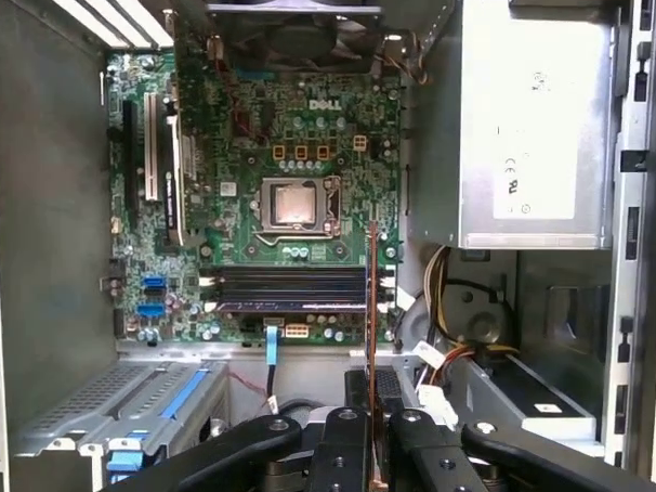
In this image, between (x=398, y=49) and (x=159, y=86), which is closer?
(x=398, y=49)

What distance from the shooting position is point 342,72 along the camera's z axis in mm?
310

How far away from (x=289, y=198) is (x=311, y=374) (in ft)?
0.526

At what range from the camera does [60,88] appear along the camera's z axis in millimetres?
305

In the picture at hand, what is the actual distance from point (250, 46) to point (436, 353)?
0.857 ft

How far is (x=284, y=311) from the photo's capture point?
34.1cm

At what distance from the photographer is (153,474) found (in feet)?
0.283

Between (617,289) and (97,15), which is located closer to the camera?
(617,289)

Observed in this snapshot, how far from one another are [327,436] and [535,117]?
0.633 feet

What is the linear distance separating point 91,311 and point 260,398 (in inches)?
6.36

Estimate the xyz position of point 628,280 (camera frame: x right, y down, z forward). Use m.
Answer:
(0.154, 0.017, 0.214)

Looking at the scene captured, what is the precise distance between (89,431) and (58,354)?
0.076 metres

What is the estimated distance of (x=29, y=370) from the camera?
10.56 inches

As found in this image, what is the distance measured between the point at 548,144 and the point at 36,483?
1.113ft

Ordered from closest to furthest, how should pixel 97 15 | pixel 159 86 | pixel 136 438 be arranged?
pixel 136 438, pixel 97 15, pixel 159 86

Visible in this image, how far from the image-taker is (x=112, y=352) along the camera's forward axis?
37.2 cm

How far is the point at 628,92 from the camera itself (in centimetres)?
20.8

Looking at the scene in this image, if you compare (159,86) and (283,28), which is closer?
(283,28)

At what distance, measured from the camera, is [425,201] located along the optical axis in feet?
0.991

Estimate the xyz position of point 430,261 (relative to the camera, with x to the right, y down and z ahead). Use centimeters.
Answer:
(8.6, 1.3, 35.7)

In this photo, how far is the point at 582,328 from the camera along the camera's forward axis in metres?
0.226

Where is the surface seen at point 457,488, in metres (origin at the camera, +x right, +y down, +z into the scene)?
(0.024, 0.046, 0.079)

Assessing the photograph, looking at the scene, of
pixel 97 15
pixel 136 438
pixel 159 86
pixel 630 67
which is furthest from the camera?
pixel 159 86
